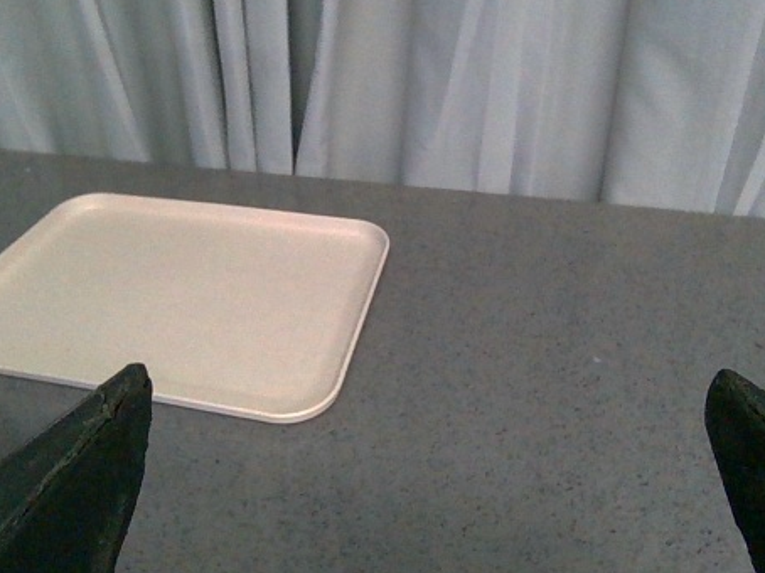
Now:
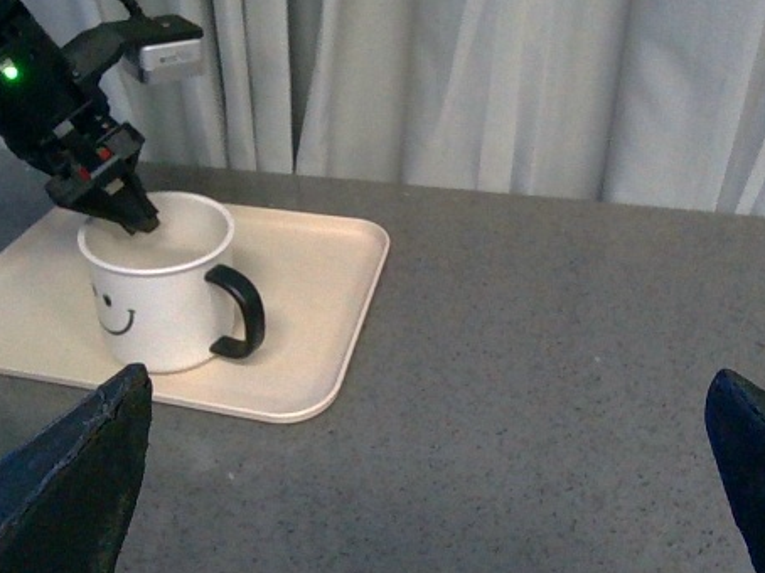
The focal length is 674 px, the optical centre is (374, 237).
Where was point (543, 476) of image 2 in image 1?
[543, 476]
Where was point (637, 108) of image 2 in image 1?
[636, 109]
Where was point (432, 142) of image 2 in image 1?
[431, 143]
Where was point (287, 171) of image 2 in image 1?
[286, 172]
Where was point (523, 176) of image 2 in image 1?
[522, 177]
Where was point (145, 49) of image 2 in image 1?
moved
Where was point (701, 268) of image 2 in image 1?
[700, 269]
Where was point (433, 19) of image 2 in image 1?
[433, 20]
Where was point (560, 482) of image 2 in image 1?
[559, 482]
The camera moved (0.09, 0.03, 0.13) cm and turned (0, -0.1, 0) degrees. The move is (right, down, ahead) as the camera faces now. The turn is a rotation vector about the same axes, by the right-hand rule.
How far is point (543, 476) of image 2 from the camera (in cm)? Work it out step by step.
Match in image 1: (543, 476)
Lens distortion: small
Corrected for the turn = (543, 476) rotated by (0, 0.1, 0) degrees = (544, 476)
Parallax in x = 544 - 543 = 1 px, too small to triangulate
Depth by eye ≈ 37.2 cm
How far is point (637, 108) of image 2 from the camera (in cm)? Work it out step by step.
Match in image 1: (636, 109)
Lens distortion: small
Corrected for the turn = (636, 109) rotated by (0, 0.1, 0) degrees = (637, 109)
Parallax in y = 109 - 108 = 1 px, too small to triangulate
Depth by eye ≈ 57.1 cm
